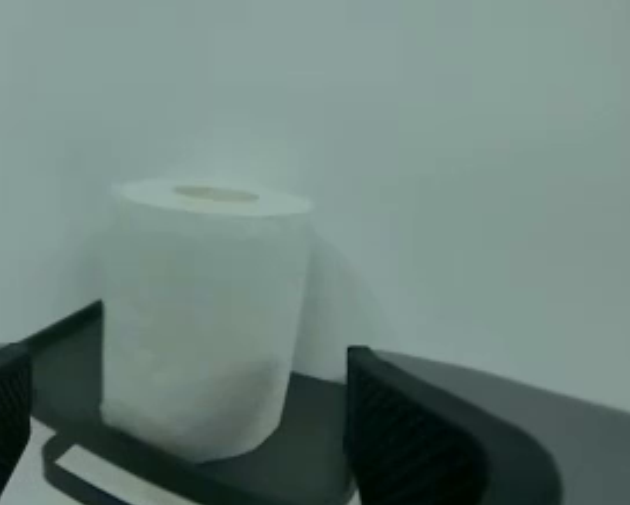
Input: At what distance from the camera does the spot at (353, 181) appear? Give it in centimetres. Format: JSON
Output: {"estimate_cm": 18.0}
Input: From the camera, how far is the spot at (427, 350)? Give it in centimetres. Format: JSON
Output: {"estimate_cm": 20.0}
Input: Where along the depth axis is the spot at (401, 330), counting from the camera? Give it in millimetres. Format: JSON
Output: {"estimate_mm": 198}
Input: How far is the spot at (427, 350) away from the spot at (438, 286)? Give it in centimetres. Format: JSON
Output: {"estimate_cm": 3.6}
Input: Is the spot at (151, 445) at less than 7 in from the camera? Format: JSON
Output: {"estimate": true}
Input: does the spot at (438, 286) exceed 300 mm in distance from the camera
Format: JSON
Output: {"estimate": false}
